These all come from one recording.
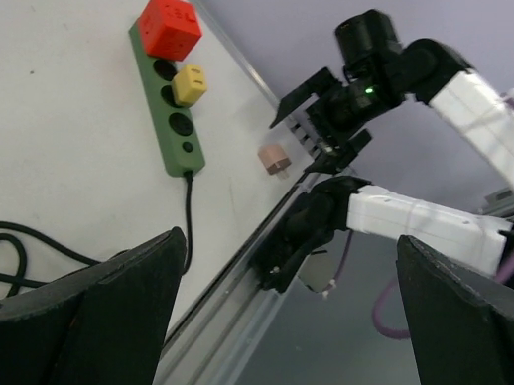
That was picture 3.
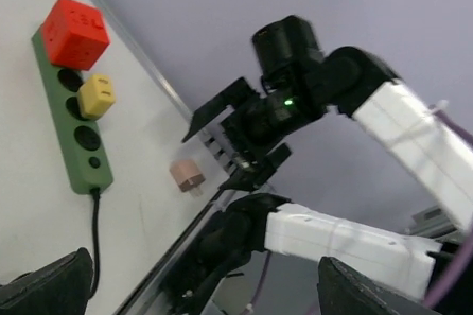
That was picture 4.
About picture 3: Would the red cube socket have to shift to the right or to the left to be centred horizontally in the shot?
right
